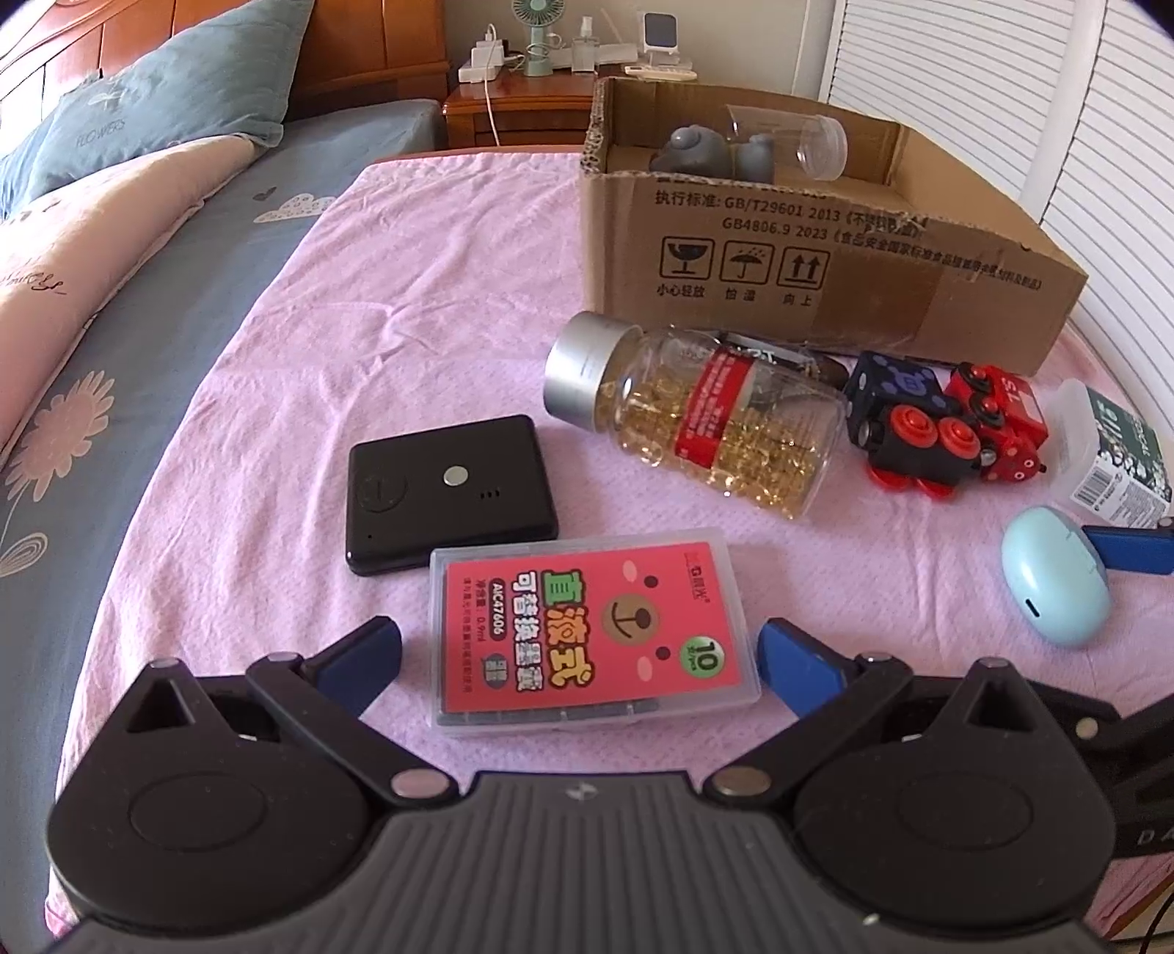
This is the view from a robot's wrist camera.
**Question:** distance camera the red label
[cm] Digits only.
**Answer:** 14.3

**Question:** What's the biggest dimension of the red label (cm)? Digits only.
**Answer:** 7.8

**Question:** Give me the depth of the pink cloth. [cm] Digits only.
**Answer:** 25.1

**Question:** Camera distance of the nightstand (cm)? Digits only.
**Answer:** 72.5

